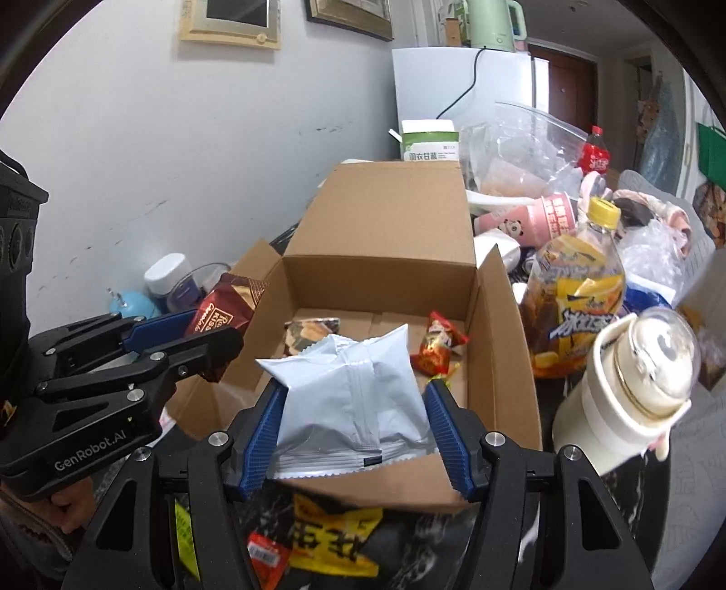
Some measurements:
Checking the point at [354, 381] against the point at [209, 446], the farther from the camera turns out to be the point at [354, 381].
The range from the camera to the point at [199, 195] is 397 mm.
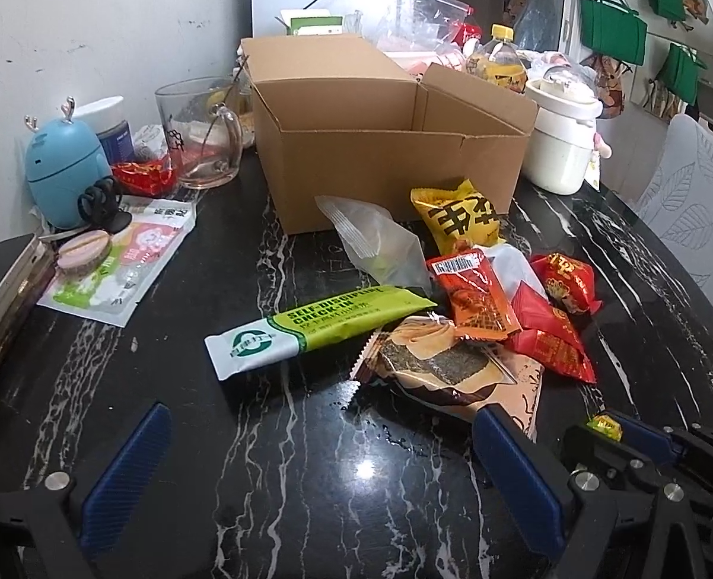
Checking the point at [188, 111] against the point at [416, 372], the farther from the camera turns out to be the point at [188, 111].
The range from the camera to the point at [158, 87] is 516 mm.
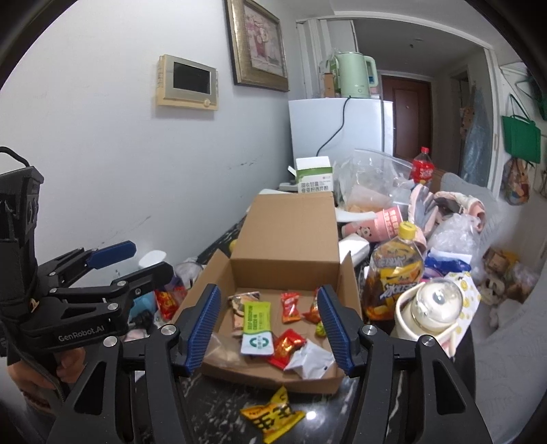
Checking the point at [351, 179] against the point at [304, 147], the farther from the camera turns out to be the point at [304, 147].
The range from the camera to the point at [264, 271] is 448 mm.
